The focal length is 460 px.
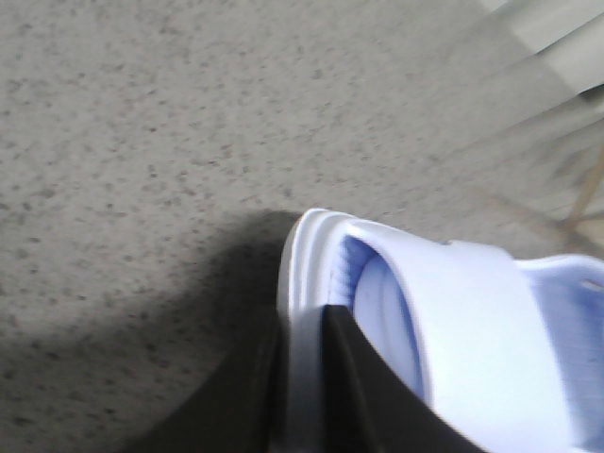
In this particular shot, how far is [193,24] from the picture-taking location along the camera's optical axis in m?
0.198

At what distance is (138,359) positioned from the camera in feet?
0.445

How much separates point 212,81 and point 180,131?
1.28 inches

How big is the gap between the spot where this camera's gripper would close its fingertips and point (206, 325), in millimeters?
49

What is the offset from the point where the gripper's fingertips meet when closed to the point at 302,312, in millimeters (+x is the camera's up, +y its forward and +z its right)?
(7, -2, 0)

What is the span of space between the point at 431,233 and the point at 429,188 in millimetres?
33

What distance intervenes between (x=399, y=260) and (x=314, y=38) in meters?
0.158

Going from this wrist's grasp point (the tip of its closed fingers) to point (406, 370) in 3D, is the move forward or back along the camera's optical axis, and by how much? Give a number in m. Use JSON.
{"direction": "forward", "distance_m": 0.026}

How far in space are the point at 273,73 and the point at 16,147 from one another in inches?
4.82

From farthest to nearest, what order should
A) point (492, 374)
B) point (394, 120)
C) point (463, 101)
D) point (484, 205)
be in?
1. point (463, 101)
2. point (484, 205)
3. point (394, 120)
4. point (492, 374)

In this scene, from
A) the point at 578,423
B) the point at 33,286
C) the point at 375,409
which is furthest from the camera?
the point at 578,423

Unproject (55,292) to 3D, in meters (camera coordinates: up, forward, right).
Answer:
(-0.023, 0.127, -0.067)

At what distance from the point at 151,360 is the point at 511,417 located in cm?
11.3

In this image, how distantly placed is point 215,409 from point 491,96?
0.433 m

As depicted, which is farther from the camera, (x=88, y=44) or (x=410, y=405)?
(x=88, y=44)

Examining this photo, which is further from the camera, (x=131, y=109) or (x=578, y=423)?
(x=578, y=423)

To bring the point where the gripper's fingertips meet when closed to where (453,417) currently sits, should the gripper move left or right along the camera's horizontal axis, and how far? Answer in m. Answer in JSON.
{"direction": "right", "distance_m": 0.044}

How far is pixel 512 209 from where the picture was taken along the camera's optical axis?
14.88 inches

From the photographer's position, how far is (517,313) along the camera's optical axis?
6.66 inches

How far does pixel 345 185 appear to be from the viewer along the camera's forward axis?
0.233 meters

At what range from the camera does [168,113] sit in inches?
6.80

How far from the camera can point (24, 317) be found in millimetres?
120

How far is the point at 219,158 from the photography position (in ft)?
0.599

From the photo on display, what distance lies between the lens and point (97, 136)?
15.1cm

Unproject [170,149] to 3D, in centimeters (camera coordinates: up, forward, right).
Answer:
(2.1, 16.8, -4.8)

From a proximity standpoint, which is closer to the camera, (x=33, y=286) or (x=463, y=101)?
(x=33, y=286)

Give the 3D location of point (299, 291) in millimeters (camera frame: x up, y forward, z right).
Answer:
(-21, 119, -1)
